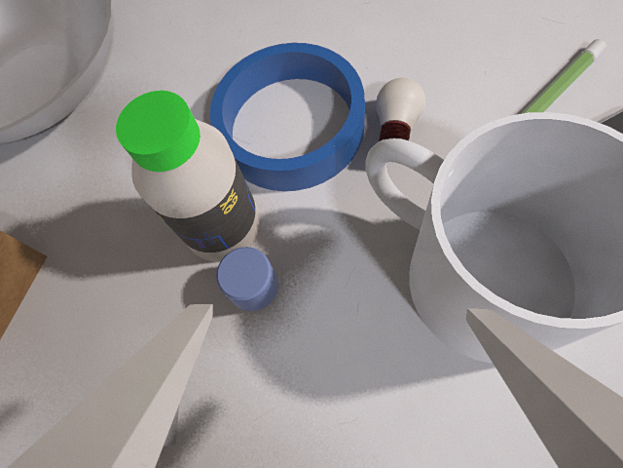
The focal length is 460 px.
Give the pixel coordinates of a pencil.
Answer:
(567, 77)

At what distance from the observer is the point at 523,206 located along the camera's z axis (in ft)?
0.777

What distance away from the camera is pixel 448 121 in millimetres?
280

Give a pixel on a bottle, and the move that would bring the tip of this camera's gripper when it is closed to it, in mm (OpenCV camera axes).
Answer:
[188, 175], offset (-59, -47, 50)

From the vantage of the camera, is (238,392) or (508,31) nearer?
(238,392)

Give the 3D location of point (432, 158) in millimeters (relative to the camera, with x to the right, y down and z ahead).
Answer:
(48, -30, 187)

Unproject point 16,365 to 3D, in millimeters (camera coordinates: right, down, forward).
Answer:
(-163, 72, 247)

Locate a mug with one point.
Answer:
[537, 228]

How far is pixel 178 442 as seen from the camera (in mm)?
224

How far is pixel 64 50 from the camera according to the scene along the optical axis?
332 mm

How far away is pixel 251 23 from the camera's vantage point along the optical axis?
0.328 meters

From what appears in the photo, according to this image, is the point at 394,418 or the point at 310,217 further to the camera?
the point at 310,217

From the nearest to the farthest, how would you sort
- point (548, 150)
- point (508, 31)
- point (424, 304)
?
point (548, 150) → point (424, 304) → point (508, 31)

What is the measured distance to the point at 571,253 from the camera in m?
0.231

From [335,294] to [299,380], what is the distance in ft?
0.156

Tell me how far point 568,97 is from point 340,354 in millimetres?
201

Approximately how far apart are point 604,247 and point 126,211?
0.251 m

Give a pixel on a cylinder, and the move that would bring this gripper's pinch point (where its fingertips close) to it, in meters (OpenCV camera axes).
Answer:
(247, 279), offset (-0.040, -0.001, 0.090)

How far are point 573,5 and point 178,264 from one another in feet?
0.977

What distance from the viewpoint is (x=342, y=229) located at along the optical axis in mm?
260

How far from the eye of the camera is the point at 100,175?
0.953ft

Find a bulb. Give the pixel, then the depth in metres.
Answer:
(399,107), 0.258 metres
